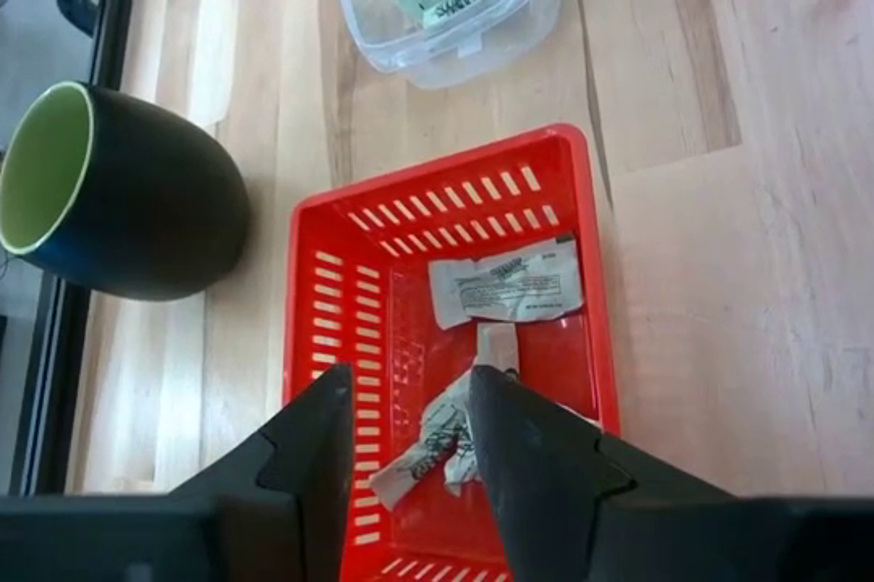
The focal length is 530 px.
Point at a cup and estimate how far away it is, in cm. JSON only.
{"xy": [122, 209], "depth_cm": 23.2}
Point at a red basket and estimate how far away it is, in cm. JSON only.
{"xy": [499, 196], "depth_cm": 18.8}
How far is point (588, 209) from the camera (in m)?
0.150
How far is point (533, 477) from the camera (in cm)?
7.5
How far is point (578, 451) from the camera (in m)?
0.068
